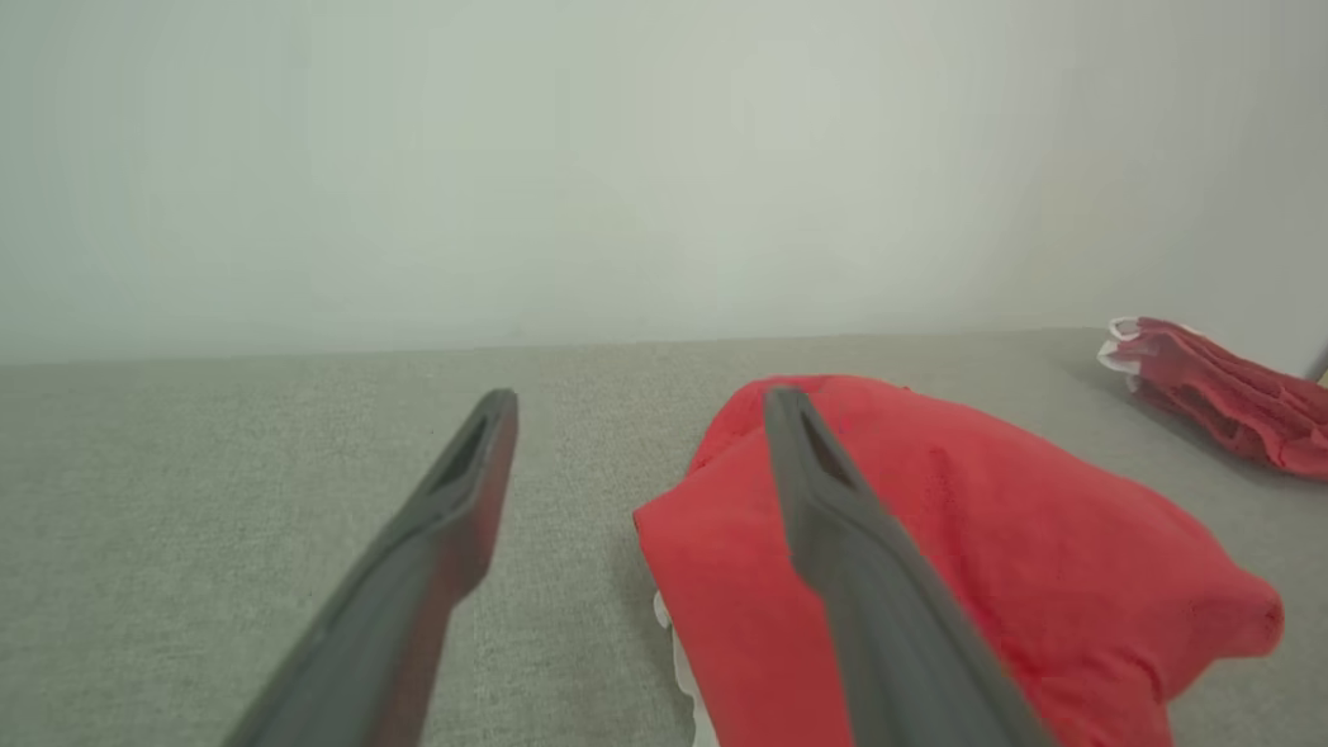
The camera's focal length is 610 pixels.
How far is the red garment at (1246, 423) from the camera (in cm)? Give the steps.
Physical size ≈ 5.3 cm
Opposite edges: (1234, 452), (1269, 370)
Size in pixels = sqrt((1269 - 1234)^2 + (452 - 370)^2) = 89 px
Depth = focal length * physical size / size in pixels = 610 * 5.3 / 89 = 36.3 cm
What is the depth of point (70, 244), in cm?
39.0
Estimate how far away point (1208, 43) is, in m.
0.600
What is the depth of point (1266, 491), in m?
0.341
